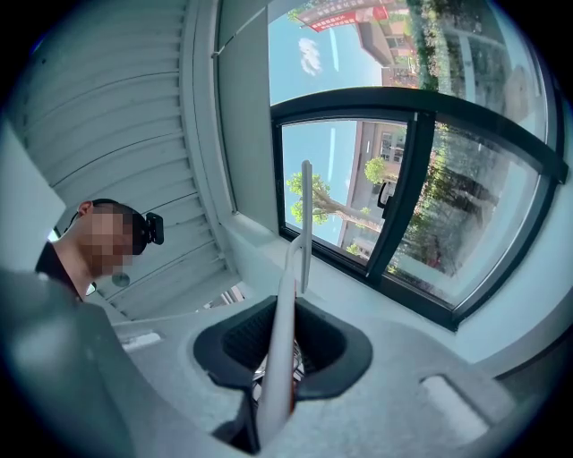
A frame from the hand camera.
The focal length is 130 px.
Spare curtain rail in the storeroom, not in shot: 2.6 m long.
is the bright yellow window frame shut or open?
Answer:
The frame is black, not yellow.
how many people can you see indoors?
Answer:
One
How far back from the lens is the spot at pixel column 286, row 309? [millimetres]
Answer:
Roughly 95 mm
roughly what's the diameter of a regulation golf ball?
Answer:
About 43 mm
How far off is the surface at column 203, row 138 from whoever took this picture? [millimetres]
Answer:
Roughly 1062 mm
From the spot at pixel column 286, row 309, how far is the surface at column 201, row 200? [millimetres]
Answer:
Roughly 1682 mm
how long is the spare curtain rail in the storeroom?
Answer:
The spare curtain rail is 2.6 m long.
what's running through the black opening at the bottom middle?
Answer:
A pale, rod-like handle runs up through it.
